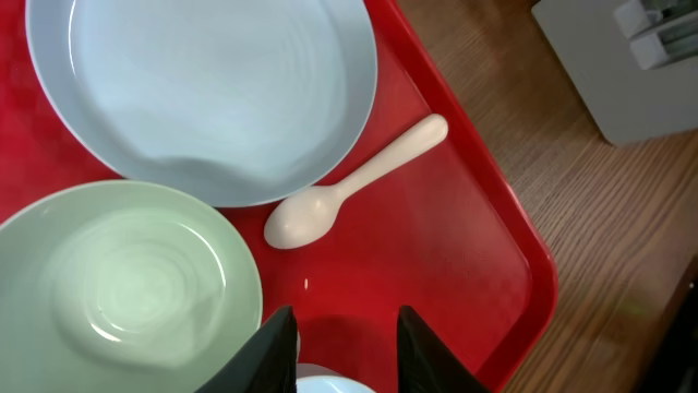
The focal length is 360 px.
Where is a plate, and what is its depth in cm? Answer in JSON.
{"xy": [212, 92], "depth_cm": 21.5}
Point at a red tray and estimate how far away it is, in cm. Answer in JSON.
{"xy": [432, 246], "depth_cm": 27.0}
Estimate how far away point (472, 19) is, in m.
0.296
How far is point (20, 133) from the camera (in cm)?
18.1
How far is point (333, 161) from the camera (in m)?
0.224
